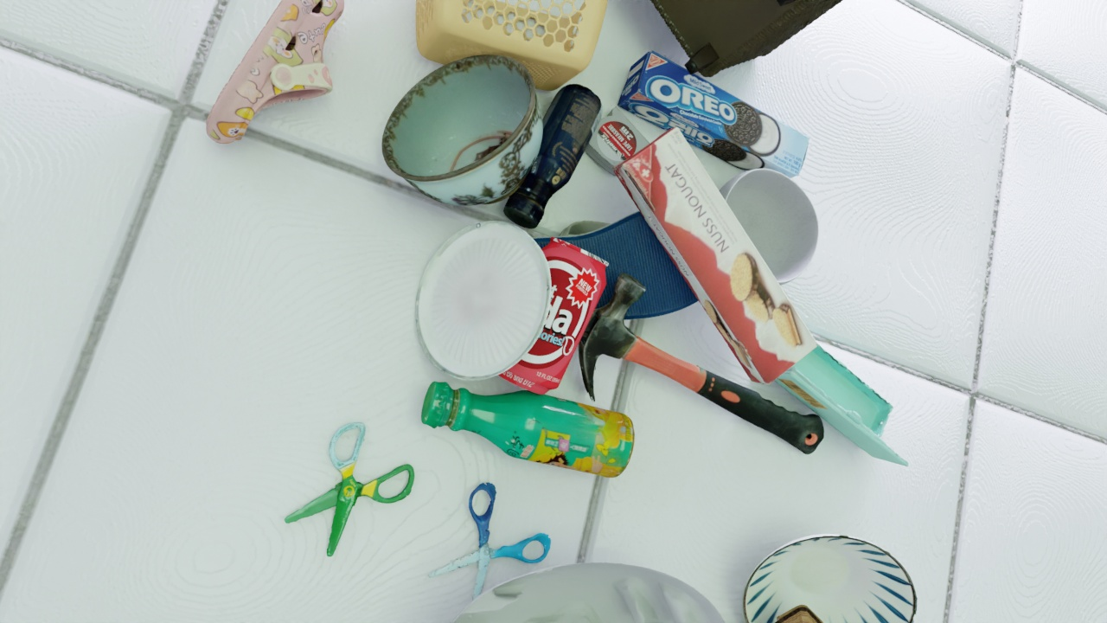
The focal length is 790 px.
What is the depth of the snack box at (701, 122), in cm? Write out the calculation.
Edges: (628, 74), (803, 165)
Real size ≈ 22.9 cm
Size in pixels = √((803 - 628)² + (165 - 74)²) = 197 px
Distance from the camera = focal length × real size / size in pixels = 790 × 22.9 / 197 = 91.8 cm
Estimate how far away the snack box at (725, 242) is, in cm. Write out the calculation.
Edges: (644, 147), (788, 369)
Real size ≈ 27.2 cm
Size in pixels = √((788 - 644)² + (369 - 147)²) = 265 px
Distance from the camera = focal length × real size / size in pixels = 790 × 27.2 / 265 = 81.1 cm
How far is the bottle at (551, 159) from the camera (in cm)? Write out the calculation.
Edges: (584, 86), (521, 227)
Real size ≈ 16.3 cm
Size in pixels = √((584 - 521)² + (227 - 86)²) = 154 px
Distance from the camera = focal length × real size / size in pixels = 790 × 16.3 / 154 = 83.6 cm
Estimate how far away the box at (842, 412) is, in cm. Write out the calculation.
Edges: (789, 368), (907, 464)
Real size ≈ 17.7 cm
Size in pixels = √((907 - 789)² + (464 - 368)²) = 152 px
Distance from the camera = focal length × real size / size in pixels = 790 × 17.7 / 152 = 92.0 cm
